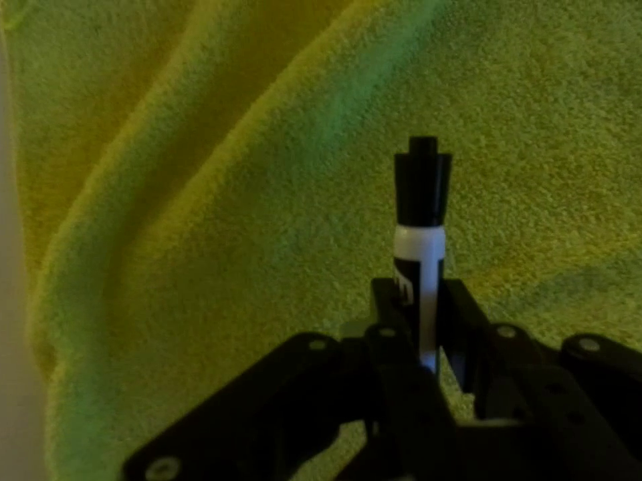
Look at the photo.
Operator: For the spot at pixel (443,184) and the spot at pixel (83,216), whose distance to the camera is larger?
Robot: the spot at pixel (83,216)
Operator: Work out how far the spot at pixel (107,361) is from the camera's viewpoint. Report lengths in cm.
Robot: 22.4 centimetres
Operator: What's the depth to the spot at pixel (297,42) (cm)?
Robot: 19.9 centimetres
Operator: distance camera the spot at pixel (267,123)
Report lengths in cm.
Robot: 19.1 centimetres
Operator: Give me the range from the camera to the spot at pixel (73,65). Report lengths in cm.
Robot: 21.4 centimetres
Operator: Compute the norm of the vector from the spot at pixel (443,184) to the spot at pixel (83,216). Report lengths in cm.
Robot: 14.8 centimetres
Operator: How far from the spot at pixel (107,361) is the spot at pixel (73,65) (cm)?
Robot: 13.1 centimetres
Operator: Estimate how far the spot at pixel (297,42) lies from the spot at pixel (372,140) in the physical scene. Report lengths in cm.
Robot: 5.0 centimetres
